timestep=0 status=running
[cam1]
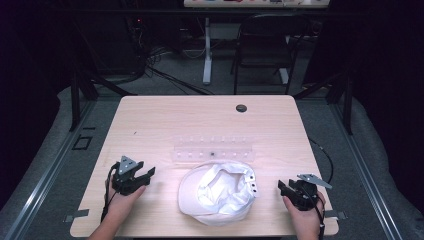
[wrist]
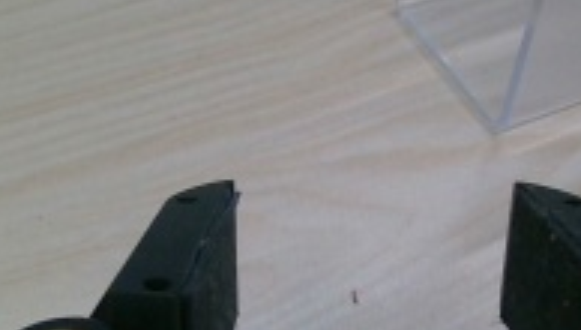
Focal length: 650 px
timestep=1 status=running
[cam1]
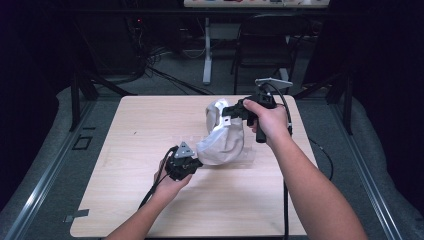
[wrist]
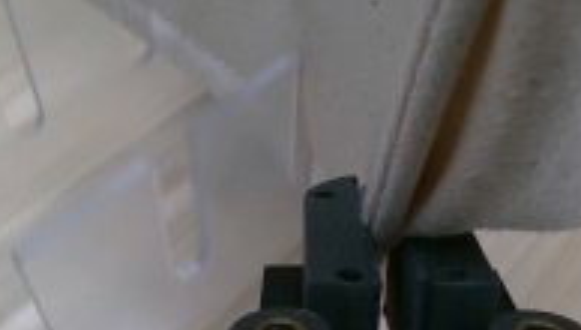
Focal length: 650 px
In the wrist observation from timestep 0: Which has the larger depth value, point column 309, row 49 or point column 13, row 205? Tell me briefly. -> Looks like point column 309, row 49.
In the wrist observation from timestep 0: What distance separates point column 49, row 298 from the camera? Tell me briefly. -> About 16.0 centimetres.
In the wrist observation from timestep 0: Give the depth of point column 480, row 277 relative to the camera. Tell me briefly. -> Roughly 15.8 centimetres from the viewpoint.
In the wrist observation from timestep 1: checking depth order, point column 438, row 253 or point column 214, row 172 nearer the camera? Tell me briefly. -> Closer: point column 438, row 253
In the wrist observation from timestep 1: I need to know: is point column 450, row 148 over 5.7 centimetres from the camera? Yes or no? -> Yes.
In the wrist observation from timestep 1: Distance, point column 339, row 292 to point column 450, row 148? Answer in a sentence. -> I get 2.4 centimetres.
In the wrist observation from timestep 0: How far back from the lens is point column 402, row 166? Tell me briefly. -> Somewhere near 18.3 centimetres.
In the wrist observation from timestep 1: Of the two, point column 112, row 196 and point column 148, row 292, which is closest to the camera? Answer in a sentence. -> Pretty sure it's point column 112, row 196.
